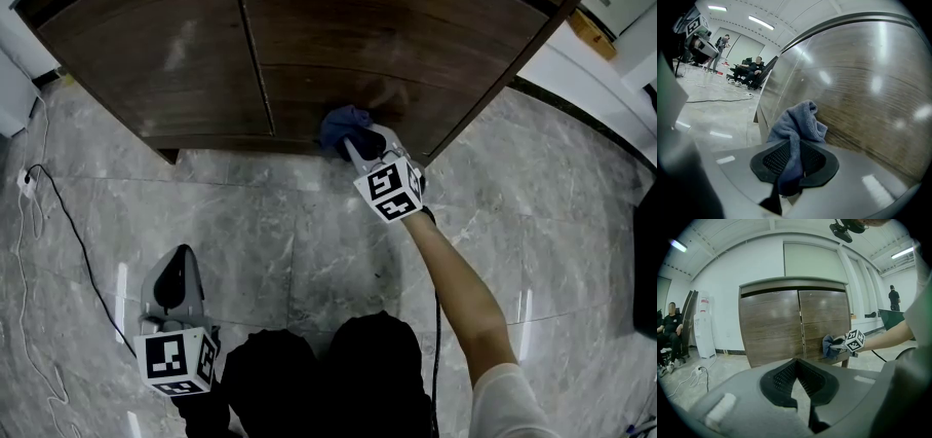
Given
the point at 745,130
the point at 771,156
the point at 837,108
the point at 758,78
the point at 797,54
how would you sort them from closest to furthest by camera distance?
1. the point at 771,156
2. the point at 837,108
3. the point at 797,54
4. the point at 745,130
5. the point at 758,78

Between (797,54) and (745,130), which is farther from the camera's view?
(745,130)

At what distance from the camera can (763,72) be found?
2145 millimetres

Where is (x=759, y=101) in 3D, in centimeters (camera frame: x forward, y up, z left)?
(48.8, 5.8, 30.4)

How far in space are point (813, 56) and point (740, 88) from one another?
1938 mm

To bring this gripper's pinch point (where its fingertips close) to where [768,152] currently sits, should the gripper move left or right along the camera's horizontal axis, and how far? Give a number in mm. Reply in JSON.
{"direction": "left", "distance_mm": 24}

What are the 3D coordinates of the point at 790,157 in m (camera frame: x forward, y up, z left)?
(0.095, -0.085, 0.010)

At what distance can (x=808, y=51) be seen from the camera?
17.6 centimetres

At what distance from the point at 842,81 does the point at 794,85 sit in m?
0.125

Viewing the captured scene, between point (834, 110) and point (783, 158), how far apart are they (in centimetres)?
10.7

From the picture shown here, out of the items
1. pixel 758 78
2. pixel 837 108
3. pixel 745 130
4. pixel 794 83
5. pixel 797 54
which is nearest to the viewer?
pixel 837 108

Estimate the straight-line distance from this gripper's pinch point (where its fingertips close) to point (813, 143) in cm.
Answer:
3.8

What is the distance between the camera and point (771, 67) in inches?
87.63

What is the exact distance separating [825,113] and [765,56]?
4160 millimetres

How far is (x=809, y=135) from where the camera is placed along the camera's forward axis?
9.6cm

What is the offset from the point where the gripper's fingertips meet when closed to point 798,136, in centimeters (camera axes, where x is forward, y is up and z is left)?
(-0.5, 0.6, -0.9)

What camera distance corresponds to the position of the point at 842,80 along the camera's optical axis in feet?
0.283

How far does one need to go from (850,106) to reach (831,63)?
94mm

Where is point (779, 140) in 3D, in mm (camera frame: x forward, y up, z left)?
(94, -51, 27)

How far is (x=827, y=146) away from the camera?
0.073m

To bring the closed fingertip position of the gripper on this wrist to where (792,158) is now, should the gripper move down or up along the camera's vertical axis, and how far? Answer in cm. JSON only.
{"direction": "down", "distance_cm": 3.4}

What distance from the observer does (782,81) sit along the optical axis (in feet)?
0.826

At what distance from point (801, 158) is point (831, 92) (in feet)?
0.412

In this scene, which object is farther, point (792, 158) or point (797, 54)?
point (797, 54)

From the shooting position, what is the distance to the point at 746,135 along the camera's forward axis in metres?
0.369

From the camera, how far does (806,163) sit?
84 mm
